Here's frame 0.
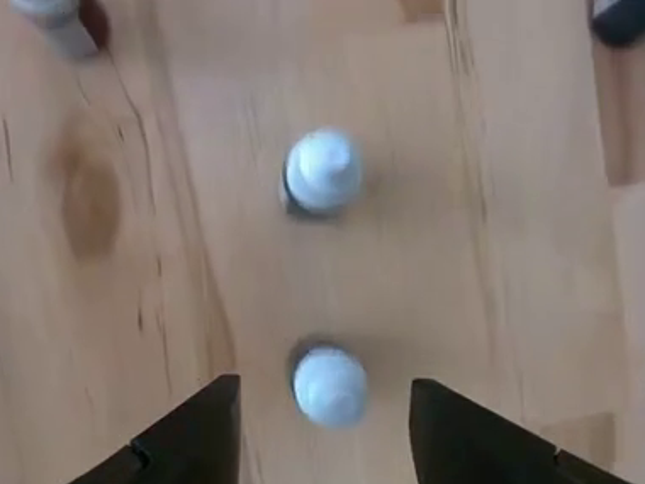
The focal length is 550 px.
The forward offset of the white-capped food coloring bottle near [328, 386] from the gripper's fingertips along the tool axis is 15 mm.
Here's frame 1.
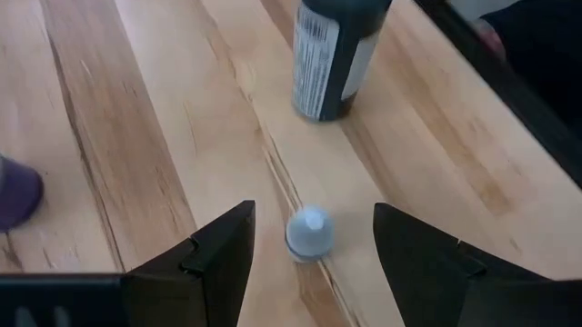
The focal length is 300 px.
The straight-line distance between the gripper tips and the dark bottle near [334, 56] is 62 mm.
